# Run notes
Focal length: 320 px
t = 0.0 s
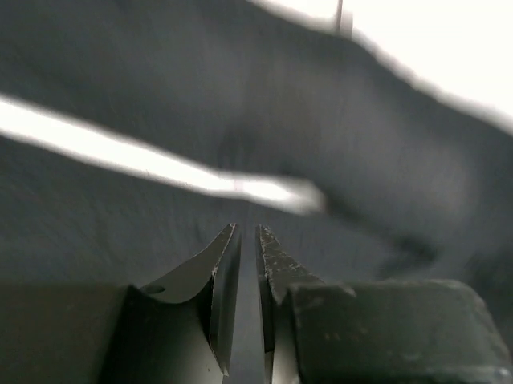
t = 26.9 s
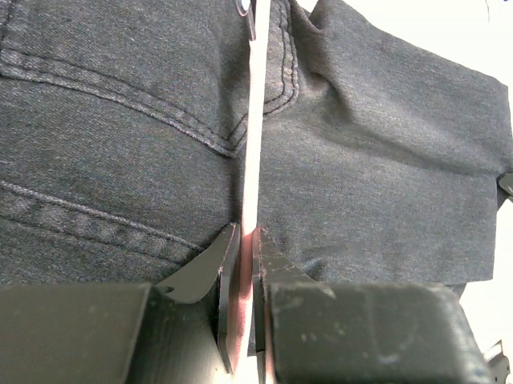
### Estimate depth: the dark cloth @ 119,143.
4.5 inches.

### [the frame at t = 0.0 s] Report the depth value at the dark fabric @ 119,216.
9.4 inches.

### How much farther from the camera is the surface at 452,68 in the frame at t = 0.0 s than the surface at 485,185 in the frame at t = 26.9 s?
3.4 inches.

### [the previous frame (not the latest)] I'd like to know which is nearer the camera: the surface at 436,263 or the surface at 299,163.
The surface at 299,163.

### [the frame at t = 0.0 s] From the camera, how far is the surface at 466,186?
14.0 inches.

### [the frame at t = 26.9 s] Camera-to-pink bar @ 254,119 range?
5.8 inches.

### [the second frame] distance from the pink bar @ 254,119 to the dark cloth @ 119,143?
2.4 inches.

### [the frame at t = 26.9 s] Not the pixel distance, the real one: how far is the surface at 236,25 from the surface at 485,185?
9.9 inches.

